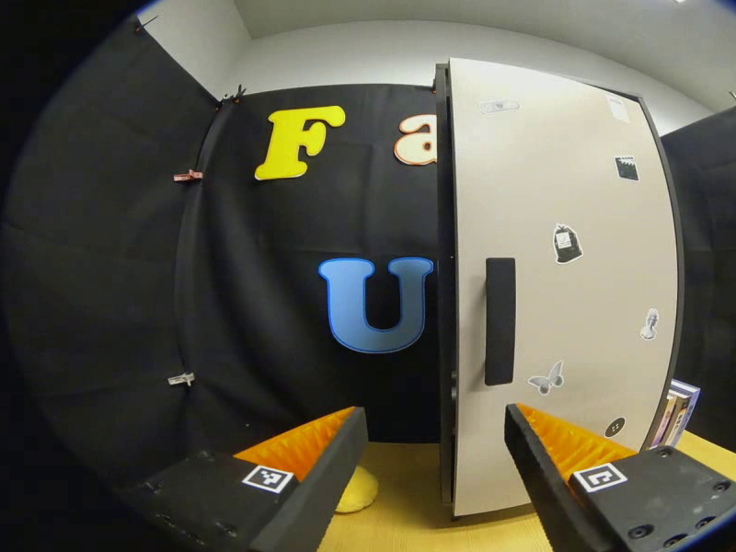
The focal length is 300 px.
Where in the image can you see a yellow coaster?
(357, 490)

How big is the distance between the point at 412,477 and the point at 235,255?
2.883 ft

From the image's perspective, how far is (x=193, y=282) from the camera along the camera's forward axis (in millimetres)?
853

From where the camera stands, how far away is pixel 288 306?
2.798 feet

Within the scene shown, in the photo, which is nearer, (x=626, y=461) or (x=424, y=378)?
(x=626, y=461)

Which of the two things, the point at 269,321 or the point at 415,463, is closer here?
the point at 415,463

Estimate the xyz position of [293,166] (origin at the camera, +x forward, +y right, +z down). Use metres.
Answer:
(0.866, -0.255, -0.386)

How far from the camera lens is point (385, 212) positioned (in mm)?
835

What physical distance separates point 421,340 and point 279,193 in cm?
66.2

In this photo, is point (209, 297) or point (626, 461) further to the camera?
point (209, 297)

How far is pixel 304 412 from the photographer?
0.847 metres

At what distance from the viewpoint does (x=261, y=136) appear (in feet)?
2.904

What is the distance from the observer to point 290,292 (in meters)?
0.854

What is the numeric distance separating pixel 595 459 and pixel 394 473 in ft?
2.523

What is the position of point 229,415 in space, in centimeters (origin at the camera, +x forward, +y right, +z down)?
(86.0, -52.4, 54.8)

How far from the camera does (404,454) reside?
729 mm

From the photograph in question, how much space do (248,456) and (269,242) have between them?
2.746ft

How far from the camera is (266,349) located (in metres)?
0.854
